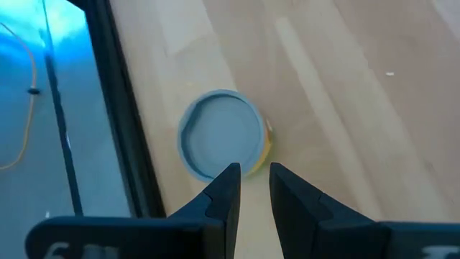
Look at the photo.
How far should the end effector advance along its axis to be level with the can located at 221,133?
0.056 metres

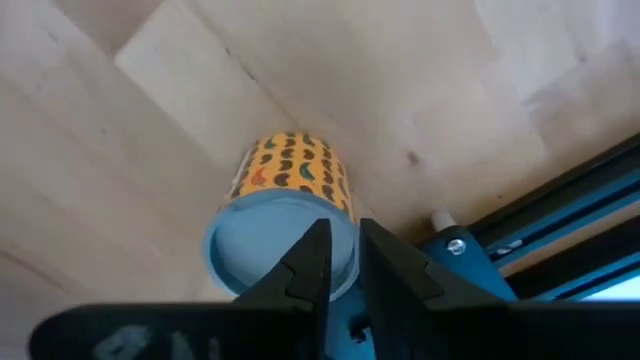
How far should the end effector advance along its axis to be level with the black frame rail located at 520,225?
0.057 metres

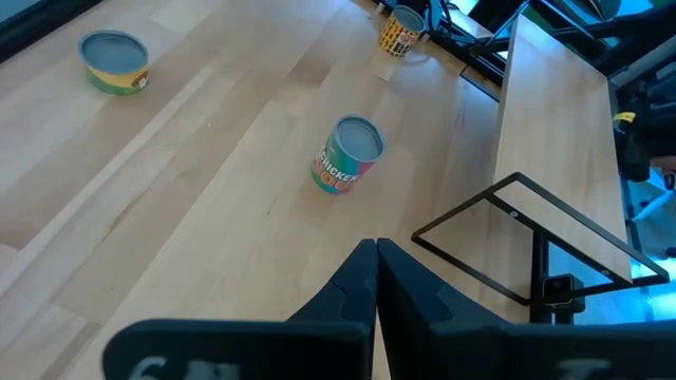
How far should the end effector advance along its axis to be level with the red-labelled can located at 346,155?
0.275 metres

